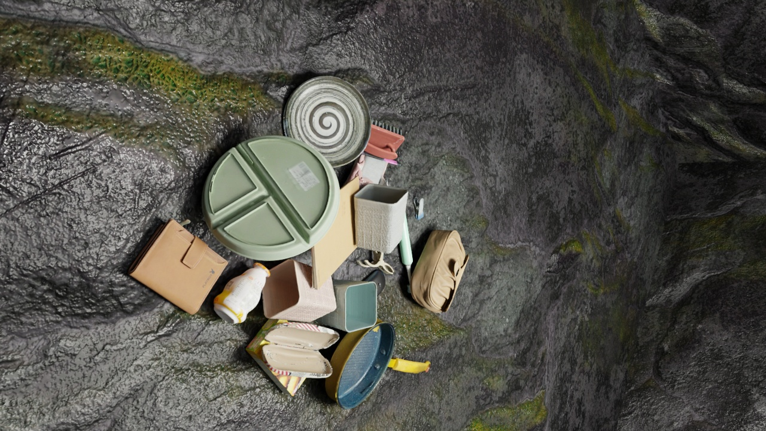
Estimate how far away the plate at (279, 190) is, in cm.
91.1
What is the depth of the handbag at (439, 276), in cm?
136.1
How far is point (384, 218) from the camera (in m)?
1.068
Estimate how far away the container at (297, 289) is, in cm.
102.0
